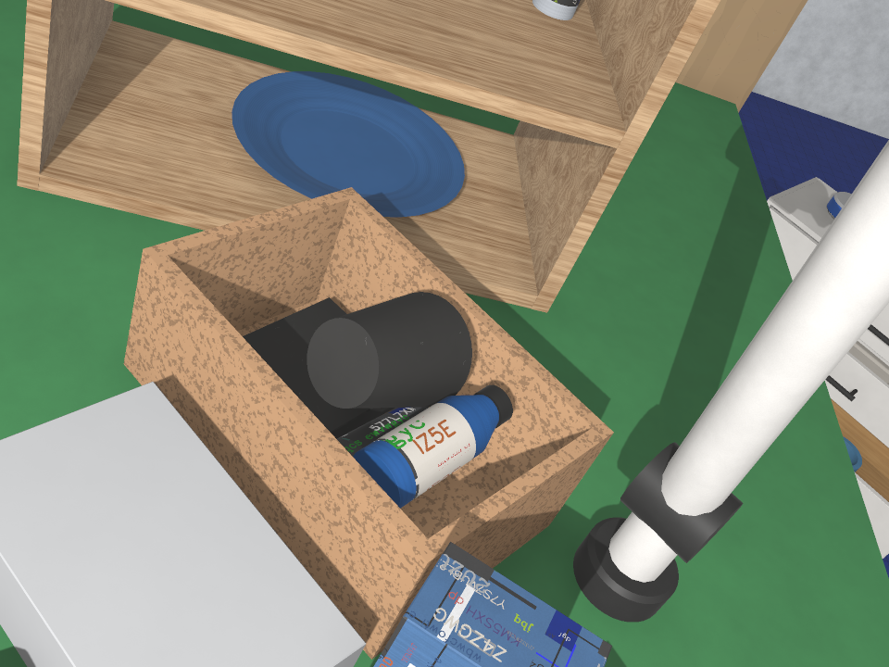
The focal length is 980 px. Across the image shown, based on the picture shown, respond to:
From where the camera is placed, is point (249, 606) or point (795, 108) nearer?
point (249, 606)

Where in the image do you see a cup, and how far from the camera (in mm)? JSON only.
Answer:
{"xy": [392, 354], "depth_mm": 650}

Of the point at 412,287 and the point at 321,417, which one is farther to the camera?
the point at 412,287

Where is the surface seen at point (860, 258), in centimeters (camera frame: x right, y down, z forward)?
(19.8, -3.5, 46.5)

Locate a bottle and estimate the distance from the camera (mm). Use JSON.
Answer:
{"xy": [434, 443], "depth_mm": 661}

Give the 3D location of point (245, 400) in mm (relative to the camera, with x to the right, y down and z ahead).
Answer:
(-134, 45, 658)

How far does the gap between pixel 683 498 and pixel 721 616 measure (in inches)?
6.96

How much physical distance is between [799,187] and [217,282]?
1600 millimetres

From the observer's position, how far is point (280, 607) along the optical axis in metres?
0.580

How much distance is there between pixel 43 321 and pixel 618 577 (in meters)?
0.484

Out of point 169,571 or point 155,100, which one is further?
point 155,100

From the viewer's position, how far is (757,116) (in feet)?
12.138

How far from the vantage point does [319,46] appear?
0.783 metres

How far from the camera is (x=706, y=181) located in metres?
1.308

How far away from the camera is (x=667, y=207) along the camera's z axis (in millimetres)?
1224

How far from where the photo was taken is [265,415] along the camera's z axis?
647mm

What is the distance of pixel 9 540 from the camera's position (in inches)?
21.82

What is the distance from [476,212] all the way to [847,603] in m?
0.518

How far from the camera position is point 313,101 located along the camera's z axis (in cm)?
107.6
